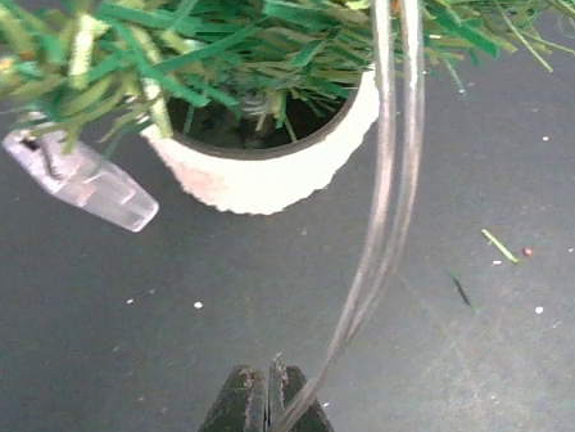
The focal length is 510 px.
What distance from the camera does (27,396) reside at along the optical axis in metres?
0.21

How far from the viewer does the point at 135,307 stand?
233 millimetres

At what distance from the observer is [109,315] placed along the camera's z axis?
0.23 metres

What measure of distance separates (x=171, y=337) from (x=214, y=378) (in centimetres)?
2.7

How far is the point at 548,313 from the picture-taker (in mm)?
243

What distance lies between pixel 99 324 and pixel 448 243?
172mm

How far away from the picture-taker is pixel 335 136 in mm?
199

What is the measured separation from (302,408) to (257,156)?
0.13 metres

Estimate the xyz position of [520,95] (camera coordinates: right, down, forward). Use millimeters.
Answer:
(132, -68, 291)

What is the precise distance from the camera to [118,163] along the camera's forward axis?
26.1cm

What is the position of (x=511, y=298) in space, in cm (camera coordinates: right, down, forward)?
(10.7, 4.0, 24.4)

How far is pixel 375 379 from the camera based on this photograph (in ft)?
0.74

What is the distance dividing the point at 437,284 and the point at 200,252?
11.5cm

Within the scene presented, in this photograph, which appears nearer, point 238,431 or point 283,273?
point 238,431

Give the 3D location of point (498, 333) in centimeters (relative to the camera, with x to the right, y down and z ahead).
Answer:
(9.8, 5.5, 23.8)

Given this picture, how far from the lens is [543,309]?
24.3 cm

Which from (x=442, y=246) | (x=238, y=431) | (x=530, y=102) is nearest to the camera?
(x=238, y=431)

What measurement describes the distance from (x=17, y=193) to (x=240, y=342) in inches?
5.42

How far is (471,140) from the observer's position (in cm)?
27.8

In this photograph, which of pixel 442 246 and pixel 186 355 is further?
pixel 442 246

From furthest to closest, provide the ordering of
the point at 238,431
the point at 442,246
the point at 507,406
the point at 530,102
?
the point at 530,102 → the point at 442,246 → the point at 507,406 → the point at 238,431

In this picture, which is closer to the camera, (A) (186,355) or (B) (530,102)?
(A) (186,355)

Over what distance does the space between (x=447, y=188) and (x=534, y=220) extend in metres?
0.05
